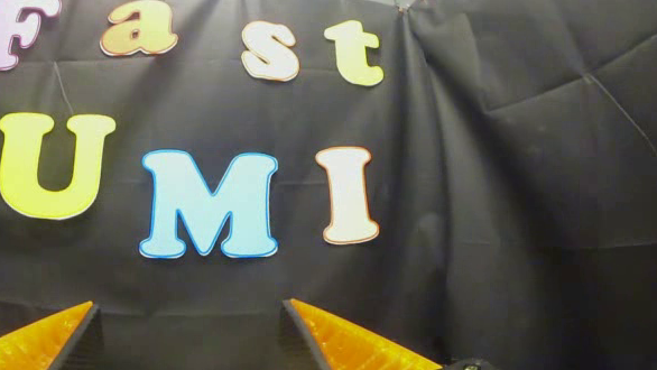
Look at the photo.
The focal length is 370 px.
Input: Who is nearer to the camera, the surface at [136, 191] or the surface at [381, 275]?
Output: The surface at [136, 191]
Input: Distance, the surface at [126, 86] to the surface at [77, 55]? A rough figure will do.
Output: 20 cm
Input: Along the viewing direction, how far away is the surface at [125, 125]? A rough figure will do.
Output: 77 cm
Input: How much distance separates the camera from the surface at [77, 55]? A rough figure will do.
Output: 76 cm
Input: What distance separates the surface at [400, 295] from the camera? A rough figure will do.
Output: 93 cm
